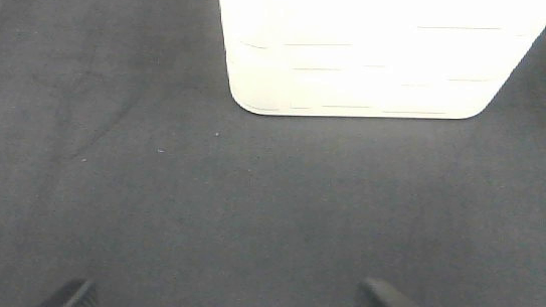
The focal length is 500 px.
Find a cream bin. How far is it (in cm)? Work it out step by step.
Pixel: (370, 36)
Edge pixels: (223, 39), (535, 39)
Apparent size = 535 - 223 = 312 px
Actual size ~ 21.0 cm
Depth = focal length * actual size / apparent size = 500 * 21.0 / 312 = 33.7 cm
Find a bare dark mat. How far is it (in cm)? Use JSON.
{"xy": [204, 212], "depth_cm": 37.6}
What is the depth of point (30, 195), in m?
0.39
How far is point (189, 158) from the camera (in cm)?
40.4
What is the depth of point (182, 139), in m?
0.41
